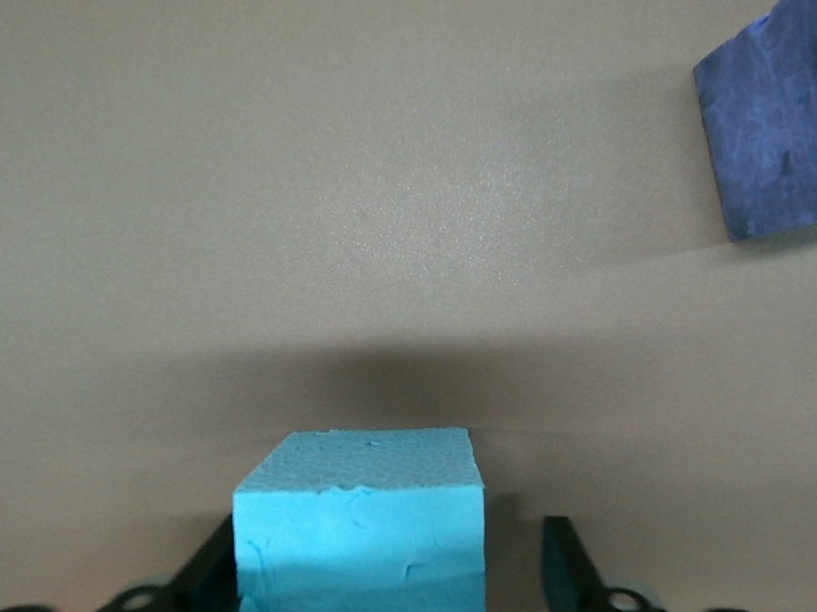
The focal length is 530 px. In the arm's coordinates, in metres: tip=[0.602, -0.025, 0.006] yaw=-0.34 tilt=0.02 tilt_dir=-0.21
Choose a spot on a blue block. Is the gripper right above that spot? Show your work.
Blue block: at (359, 536)
Going straight down, the gripper lands at: (400, 531)
Offset right in the picture ≈ -0.007 m
Offset up in the picture ≈ 0.020 m
Picture right, in the arm's axes = (cos(yaw), sin(yaw)) = (cos(-0.34), sin(-0.34)) = (0.943, -0.333)
Picture up, in the arm's axes = (-sin(yaw), cos(yaw)) = (0.333, 0.943)
Move = offset right * picture right + offset up * picture up = -0.007 * (0.943, -0.333) + 0.020 * (0.333, 0.943) = (0.000, 0.021) m
Target = tip + move = (0.602, -0.025) + (0.000, 0.021) = (0.602, -0.004) m
Distance to move = sqrt(0.000^2 + 0.021^2) = 0.021 m
Lined up (within 0.02 m)? 0.021 >= 0.02, so no
